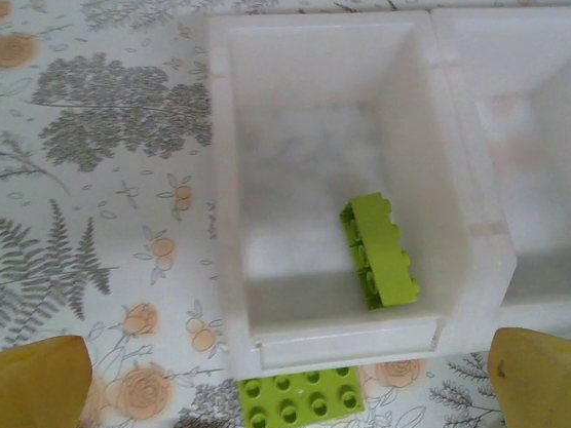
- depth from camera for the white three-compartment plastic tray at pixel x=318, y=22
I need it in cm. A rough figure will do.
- Close to 21 centimetres.
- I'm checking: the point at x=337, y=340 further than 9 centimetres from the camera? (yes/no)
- yes
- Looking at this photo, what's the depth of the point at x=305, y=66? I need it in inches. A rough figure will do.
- About 9 inches.
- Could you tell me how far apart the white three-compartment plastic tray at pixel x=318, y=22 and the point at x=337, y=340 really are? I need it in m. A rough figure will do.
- Just about 0.16 metres.
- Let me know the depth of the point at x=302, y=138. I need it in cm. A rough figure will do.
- Its depth is about 27 centimetres.
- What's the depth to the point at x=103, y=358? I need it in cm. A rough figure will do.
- I'd estimate 23 centimetres.
